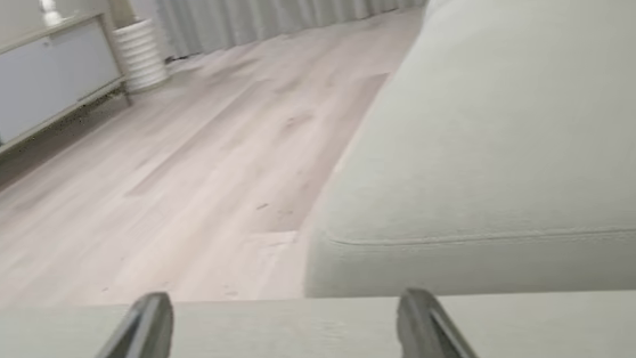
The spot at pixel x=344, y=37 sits 316.9 centimetres from the camera.
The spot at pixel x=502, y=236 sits 47.9 centimetres from the camera.
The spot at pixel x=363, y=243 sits 52.6 centimetres from the camera.
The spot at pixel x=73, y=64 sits 266.3 centimetres from the camera.
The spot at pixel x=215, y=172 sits 175.7 centimetres from the camera.
